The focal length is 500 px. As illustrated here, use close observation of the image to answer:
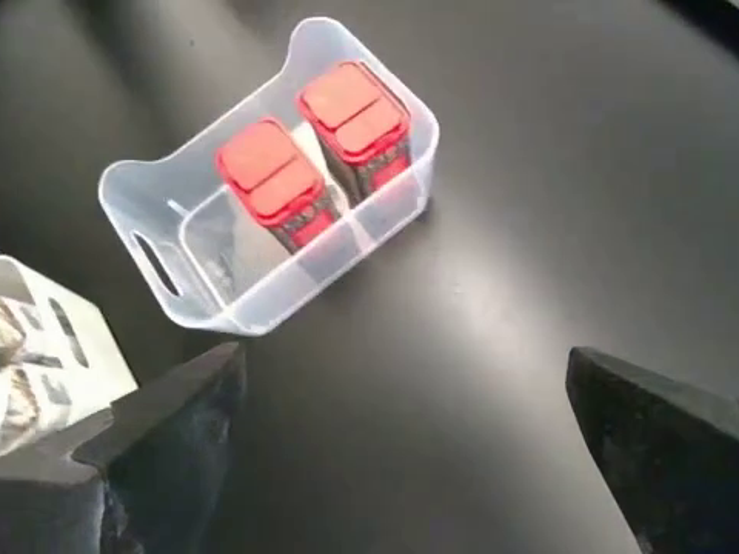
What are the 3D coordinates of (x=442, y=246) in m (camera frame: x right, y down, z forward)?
(0.050, -0.021, 0.347)

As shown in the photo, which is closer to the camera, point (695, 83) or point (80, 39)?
point (695, 83)

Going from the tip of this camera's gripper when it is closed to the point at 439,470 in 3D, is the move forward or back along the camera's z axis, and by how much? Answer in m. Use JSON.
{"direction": "forward", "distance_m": 0.195}

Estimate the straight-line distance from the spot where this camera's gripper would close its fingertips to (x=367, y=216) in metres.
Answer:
0.191

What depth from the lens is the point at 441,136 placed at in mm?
370

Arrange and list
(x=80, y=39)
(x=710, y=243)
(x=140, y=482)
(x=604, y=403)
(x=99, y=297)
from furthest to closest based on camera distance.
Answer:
(x=80, y=39), (x=99, y=297), (x=710, y=243), (x=604, y=403), (x=140, y=482)

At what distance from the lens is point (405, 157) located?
31.1 cm

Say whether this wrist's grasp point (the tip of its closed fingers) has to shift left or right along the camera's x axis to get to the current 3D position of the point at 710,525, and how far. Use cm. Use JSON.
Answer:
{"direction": "right", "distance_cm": 3.9}

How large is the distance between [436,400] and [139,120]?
33.4 cm

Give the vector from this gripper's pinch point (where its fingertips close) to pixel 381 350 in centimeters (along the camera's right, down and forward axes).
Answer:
(-0.1, 2.9, 22.3)

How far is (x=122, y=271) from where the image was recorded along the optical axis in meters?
0.378

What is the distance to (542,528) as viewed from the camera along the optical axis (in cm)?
28.6

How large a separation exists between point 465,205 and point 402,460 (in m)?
0.176

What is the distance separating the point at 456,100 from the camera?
14.78 inches

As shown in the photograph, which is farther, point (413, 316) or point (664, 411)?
point (413, 316)

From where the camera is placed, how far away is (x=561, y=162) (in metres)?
0.351

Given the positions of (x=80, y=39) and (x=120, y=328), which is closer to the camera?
(x=120, y=328)

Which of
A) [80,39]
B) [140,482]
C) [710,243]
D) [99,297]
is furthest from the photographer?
[80,39]

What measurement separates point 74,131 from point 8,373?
0.256m

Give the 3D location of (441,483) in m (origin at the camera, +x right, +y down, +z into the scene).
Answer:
(0.043, 0.125, 0.302)

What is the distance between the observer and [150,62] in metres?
0.440

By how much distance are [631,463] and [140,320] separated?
0.351m

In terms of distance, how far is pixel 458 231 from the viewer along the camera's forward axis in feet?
1.144

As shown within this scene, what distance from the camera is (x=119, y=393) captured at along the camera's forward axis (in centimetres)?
32.5

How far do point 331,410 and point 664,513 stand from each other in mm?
262

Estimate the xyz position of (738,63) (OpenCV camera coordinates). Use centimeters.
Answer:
(25.7, -14.9, 35.1)

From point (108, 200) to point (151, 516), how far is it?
0.285 meters
